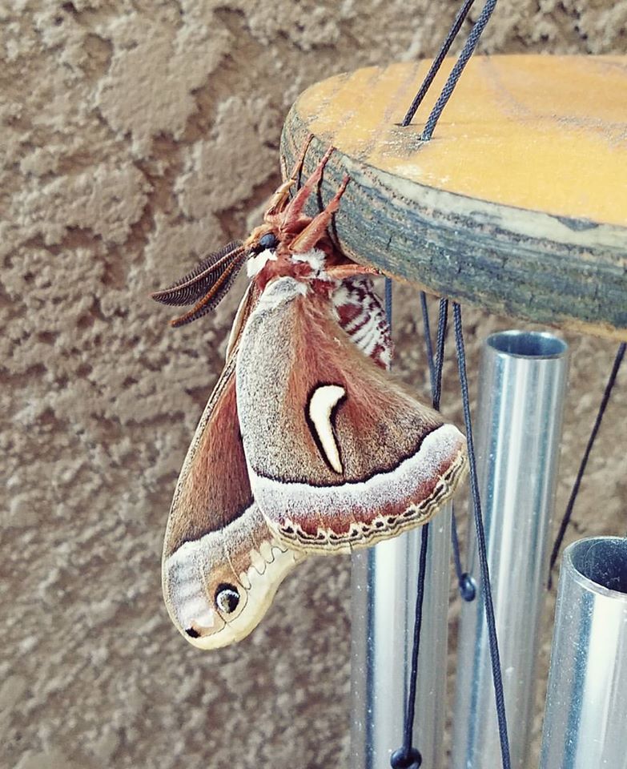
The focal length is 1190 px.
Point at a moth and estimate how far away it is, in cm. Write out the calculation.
Location: (293, 426)
Endpoints: (245, 634), (329, 150)
Apparent span = sqrt((329 - 245)^2 + (634 - 150)^2) = 491 px
Real span ≈ 7.6 cm
Depth = focal length * real span / apparent span = 1190 * 7.6 / 491 = 18.4 cm
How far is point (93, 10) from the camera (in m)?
0.27
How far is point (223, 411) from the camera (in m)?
0.20
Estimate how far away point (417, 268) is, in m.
0.15
